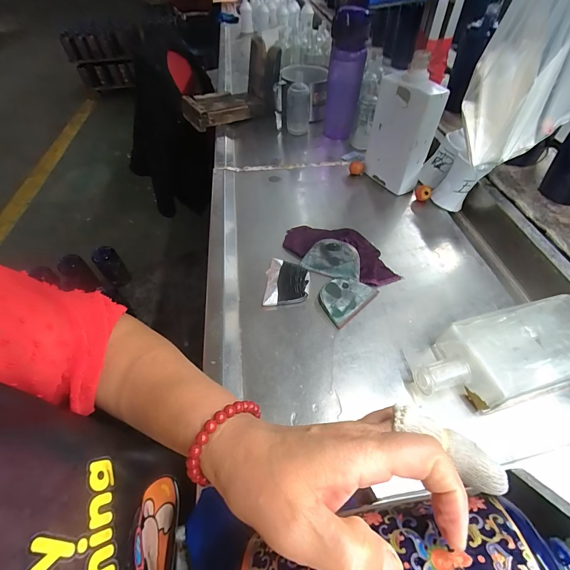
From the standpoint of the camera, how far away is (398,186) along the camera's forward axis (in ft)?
1.87

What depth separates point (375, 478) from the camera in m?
0.15

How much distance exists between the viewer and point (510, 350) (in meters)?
0.32

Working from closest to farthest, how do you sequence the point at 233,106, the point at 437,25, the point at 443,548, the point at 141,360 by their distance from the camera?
1. the point at 443,548
2. the point at 141,360
3. the point at 437,25
4. the point at 233,106

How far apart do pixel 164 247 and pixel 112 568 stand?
4.884 ft

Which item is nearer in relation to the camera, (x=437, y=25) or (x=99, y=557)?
(x=99, y=557)

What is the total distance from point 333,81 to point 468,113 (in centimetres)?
44.0

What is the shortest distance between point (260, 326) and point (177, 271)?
0.93 metres

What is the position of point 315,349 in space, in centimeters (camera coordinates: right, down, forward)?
(3.7, 7.8, 36.6)

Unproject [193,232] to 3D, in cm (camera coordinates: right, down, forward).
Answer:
(-44.3, -25.3, 146.7)

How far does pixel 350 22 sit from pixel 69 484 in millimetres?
746

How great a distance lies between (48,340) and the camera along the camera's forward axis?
8.83 inches

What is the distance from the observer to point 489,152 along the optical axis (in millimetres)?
354

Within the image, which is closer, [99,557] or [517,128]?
[99,557]

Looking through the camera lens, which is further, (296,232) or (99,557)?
(296,232)

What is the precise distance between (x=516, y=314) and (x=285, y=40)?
3.404ft

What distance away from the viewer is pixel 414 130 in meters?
0.49

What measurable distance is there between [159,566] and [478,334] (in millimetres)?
370

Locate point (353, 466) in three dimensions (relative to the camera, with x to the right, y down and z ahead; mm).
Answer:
(34, 89, 149)

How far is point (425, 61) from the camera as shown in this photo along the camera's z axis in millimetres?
465

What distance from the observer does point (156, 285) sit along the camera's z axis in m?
1.22

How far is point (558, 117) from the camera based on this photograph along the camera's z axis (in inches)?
15.22

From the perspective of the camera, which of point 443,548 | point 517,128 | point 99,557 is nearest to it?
point 443,548
